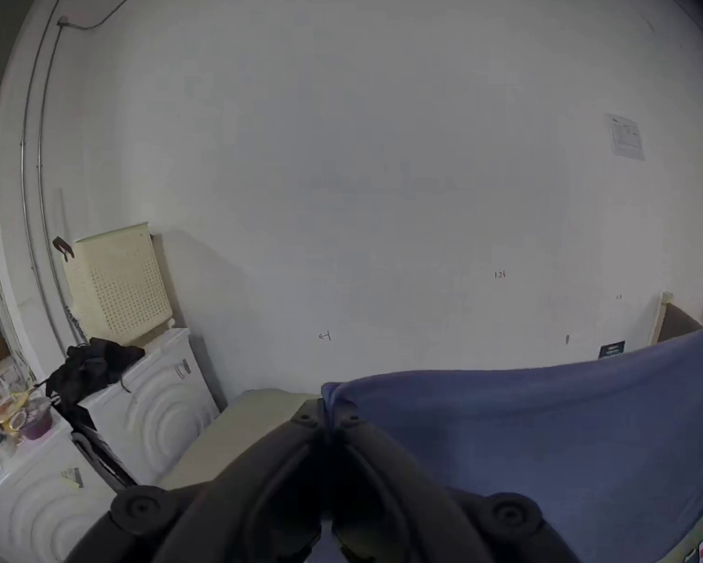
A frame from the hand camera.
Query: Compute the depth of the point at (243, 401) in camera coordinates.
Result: Estimated at 100.9 centimetres.
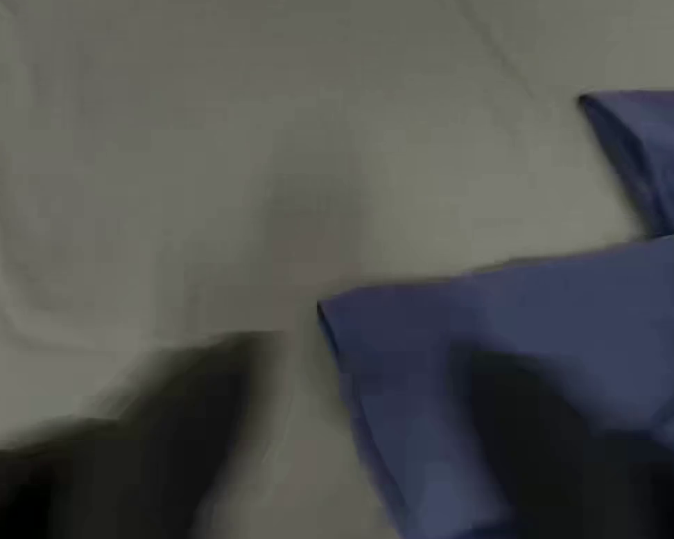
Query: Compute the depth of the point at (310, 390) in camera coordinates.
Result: Estimated at 15.1 centimetres.
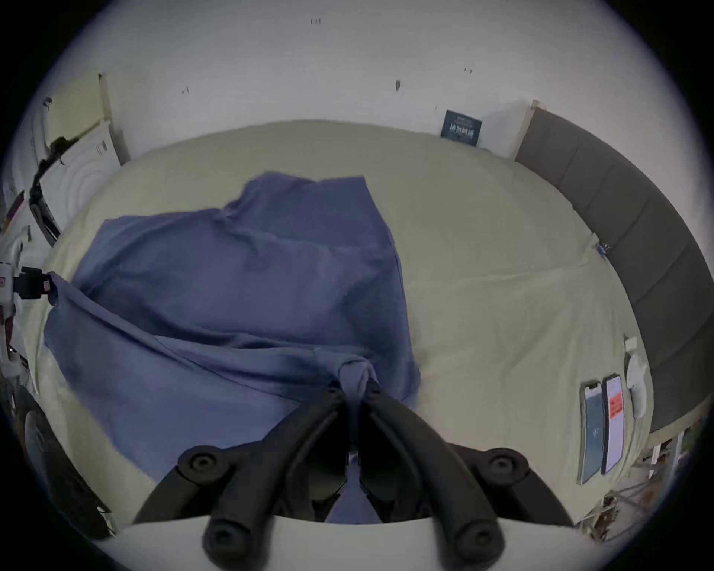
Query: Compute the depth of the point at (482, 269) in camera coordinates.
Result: Estimated at 28.1 centimetres.
